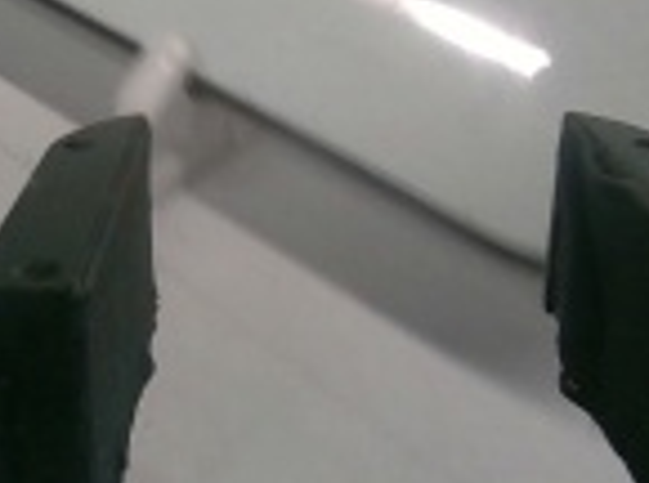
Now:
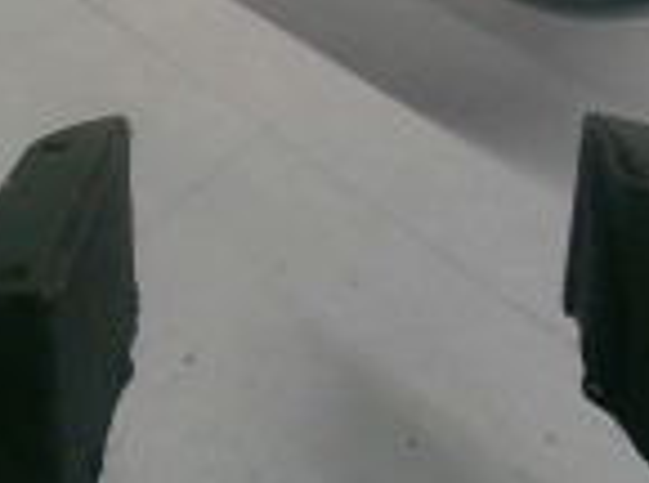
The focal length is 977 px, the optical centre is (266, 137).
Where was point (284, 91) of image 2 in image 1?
[324, 337]
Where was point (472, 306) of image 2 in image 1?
out of view
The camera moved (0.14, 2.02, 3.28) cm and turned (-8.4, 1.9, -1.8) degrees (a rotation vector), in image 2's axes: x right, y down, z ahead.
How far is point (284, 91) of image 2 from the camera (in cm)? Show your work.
In image 1: (324, 337)
Lens distortion: small
Corrected for the turn = (324, 337) rotated by (8.4, -1.9, 1.8) degrees = (287, 192)
Shift in y = 192 - 91 = 101 px
Pixels from centre = 192 - 137 = 55 px
Depth = (focal length * move down - pixels from centre * move ahead) / shift = (977 * 2.02 - 55 * 3.28) / 101 = (1973.54 - 180.4) / 101 = 1793.14 / 101 = 17.8 cm
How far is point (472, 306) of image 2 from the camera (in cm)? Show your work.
In image 1: out of view, so can't triangulate
Depth: about 14.8 cm
